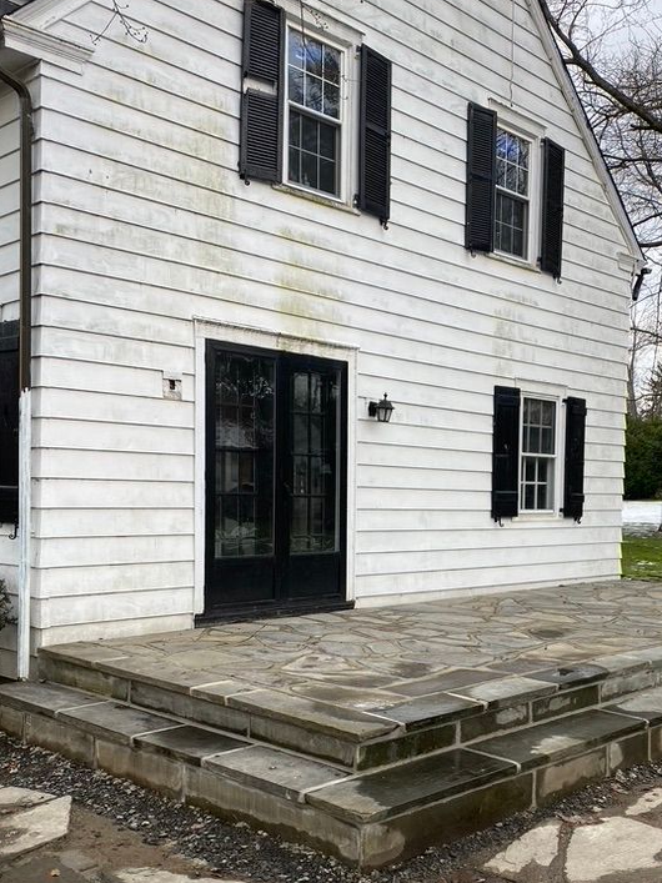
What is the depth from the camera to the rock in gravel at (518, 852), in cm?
360.7
